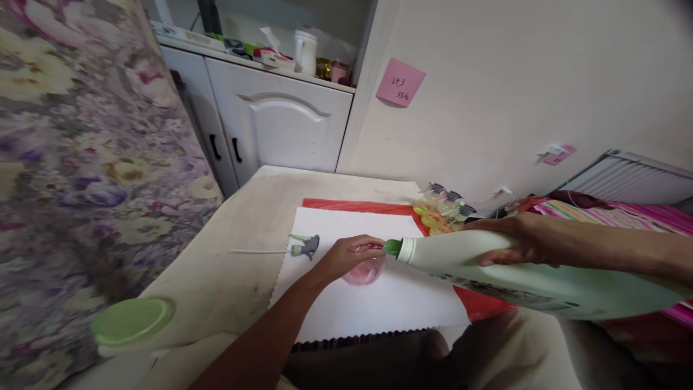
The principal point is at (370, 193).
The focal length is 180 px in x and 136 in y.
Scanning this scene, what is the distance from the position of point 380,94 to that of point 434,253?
26.26 inches

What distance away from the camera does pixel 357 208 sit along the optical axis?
1.982ft

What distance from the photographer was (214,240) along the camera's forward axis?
0.391 m

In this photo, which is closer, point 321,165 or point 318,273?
point 318,273

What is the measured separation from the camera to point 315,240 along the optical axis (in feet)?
1.415

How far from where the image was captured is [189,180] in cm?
39.3

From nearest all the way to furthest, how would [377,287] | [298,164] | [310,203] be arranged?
[377,287]
[310,203]
[298,164]

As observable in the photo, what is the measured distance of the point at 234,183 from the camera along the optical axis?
0.818m

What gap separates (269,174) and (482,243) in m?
0.710

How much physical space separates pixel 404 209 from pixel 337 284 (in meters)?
0.420

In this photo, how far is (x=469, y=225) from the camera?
9.66 inches

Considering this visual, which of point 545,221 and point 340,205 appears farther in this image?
point 340,205

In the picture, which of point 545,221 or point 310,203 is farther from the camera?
point 310,203

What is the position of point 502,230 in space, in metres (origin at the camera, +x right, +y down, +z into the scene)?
(0.157, 0.059, 0.209)

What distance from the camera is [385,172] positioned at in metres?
0.870

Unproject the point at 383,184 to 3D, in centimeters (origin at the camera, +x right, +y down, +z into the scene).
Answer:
(6.3, -5.4, 82.0)

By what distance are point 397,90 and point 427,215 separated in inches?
23.11

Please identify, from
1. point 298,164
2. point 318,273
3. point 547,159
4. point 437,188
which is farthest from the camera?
point 547,159

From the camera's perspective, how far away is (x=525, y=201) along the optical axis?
124.6 cm

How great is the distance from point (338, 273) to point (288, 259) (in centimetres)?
16.9

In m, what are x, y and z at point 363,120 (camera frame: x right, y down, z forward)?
(-0.022, -0.372, 0.678)

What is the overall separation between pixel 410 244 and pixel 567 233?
7.06 inches

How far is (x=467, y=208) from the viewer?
47.5cm
